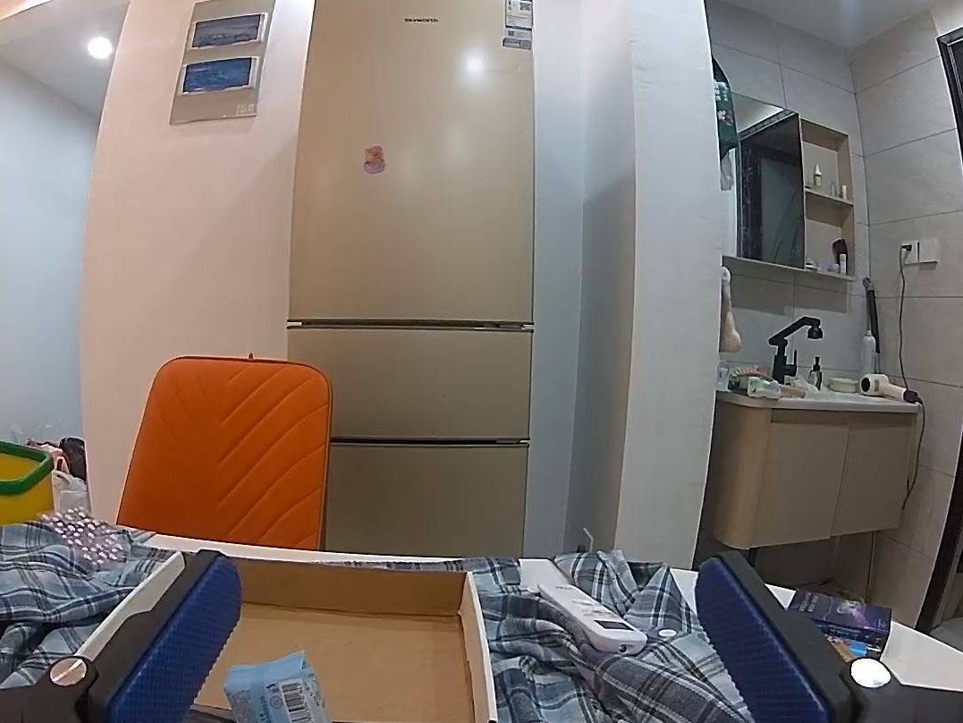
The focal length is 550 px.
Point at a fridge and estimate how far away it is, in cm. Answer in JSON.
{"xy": [412, 209], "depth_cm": 109.7}
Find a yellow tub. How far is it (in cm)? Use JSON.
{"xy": [20, 488], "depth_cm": 38.2}
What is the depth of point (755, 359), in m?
1.697
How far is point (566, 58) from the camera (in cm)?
156.5
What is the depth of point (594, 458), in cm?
149.0
